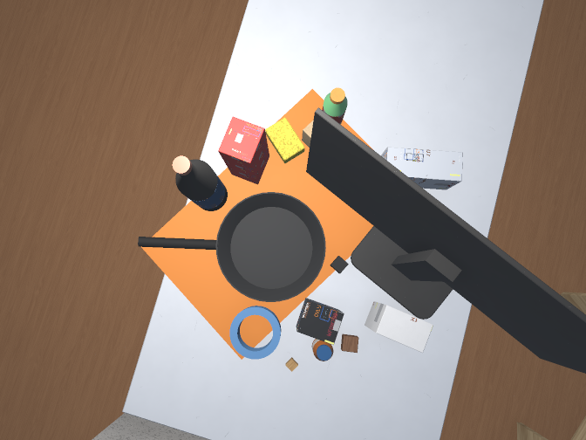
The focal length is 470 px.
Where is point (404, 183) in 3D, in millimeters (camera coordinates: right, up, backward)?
(145, 47, -625)

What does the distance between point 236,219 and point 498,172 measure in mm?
603

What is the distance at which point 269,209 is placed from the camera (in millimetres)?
1075

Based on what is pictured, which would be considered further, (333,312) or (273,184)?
(273,184)

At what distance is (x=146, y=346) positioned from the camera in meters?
1.043

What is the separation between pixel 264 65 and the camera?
1121 mm

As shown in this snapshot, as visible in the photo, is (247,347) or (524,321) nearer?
(524,321)

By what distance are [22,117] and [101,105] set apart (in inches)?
12.16

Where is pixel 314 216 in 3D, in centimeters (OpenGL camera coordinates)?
(4.6, 0.7, -103.5)

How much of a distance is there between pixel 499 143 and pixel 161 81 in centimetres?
122.7

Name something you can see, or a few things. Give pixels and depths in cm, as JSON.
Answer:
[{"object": "bottle", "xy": [322, 350], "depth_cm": 95.6}, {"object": "pan", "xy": [263, 246], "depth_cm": 106.5}, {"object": "cube", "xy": [350, 343], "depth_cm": 101.4}, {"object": "monitor", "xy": [456, 253], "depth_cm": 73.2}]

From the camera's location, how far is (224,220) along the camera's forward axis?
1.031m

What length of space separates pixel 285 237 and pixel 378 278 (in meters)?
0.225

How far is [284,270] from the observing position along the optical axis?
1.059 meters

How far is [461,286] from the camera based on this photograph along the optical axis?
2.931 ft

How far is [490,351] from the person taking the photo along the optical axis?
1.657m

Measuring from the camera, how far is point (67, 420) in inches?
63.79

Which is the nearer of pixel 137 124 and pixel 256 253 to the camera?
pixel 256 253
